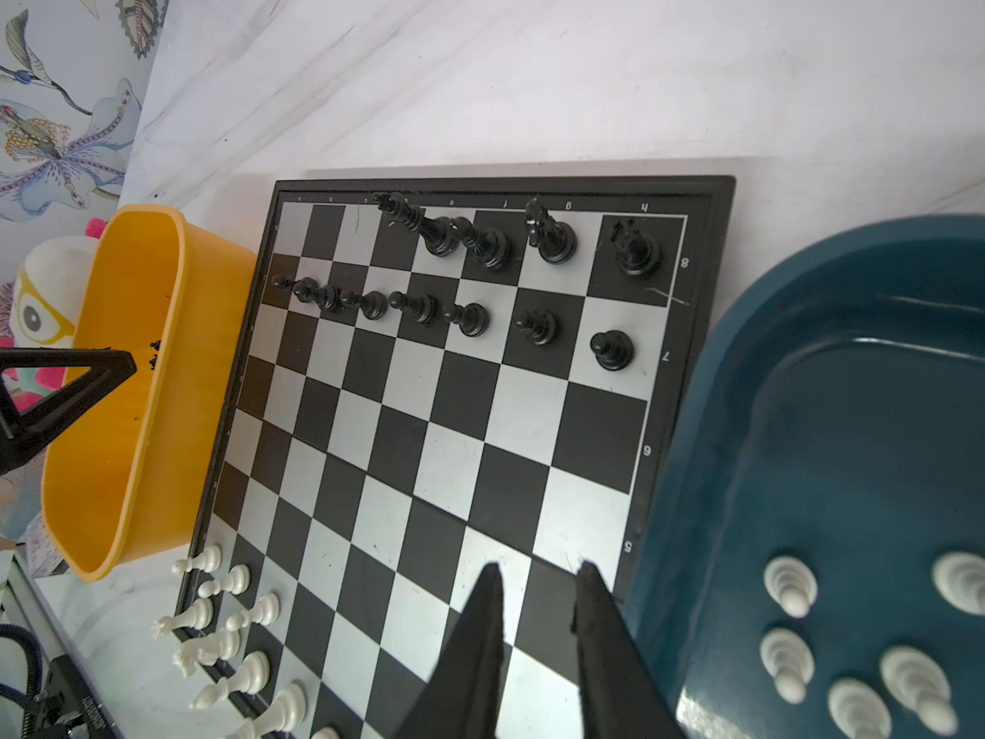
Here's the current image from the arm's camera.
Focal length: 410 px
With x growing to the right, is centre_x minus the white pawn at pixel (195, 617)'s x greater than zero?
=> yes
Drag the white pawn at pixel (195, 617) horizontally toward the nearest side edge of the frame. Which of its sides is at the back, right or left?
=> right
